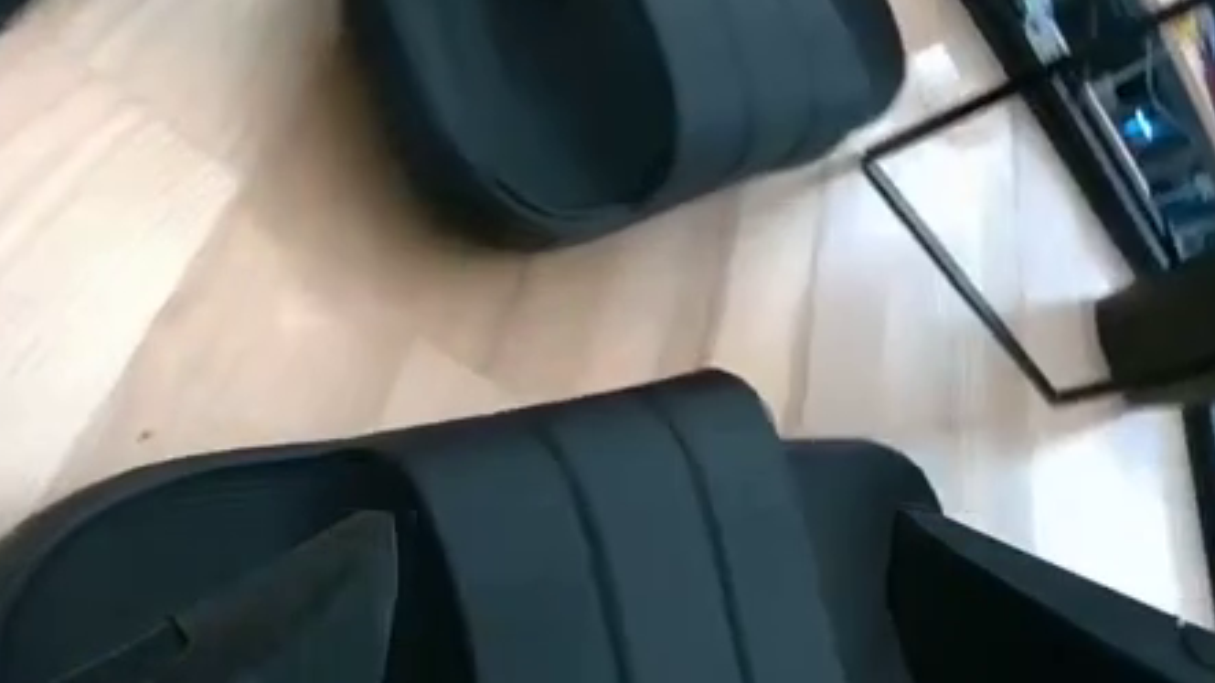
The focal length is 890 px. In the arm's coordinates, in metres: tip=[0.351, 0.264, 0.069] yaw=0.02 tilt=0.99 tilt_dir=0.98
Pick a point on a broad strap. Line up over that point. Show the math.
Broad strap: at (621, 596)
Spot straight below the gripper: (491, 577)
Error right in the picture ≈ 0.022 m
Error up in the picture ≈ 0.000 m
Picture right, in the arm's axes = (cos(yaw), sin(yaw)) = (cos(0.02), sin(0.02)) = (1.000, 0.020)
Picture up, in the arm's axes = (-sin(yaw), cos(yaw)) = (-0.020, 1.000)
Move = error right × picture right + error up × picture up = 0.022 × (1.000, 0.020) + 0.000 × (-0.020, 1.000) = (0.022, 0.000) m
Target = tip + move = (0.351, 0.264) + (0.022, 0.000) = (0.373, 0.264) m
Length of the move = √(0.022² + 0.000²) = 0.022 m
Already lined up (within 0.02 m)? 0.022 ≥ 0.02, so no
